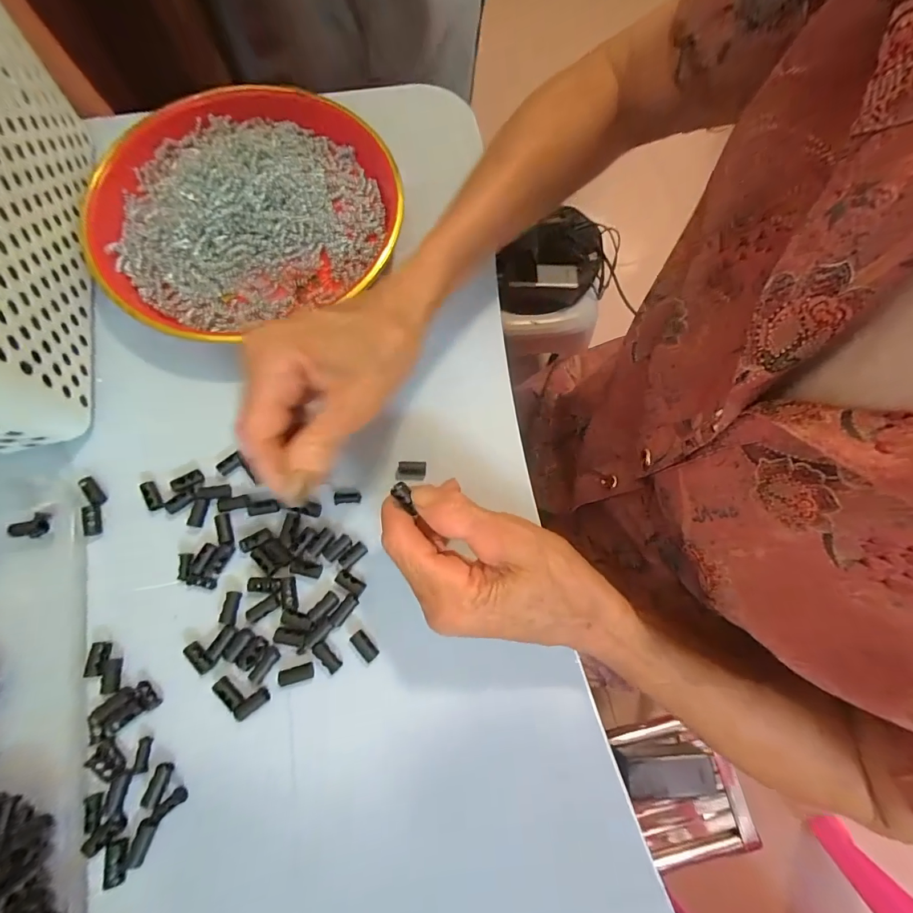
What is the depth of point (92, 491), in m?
0.266
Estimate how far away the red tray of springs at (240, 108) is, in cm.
31.2
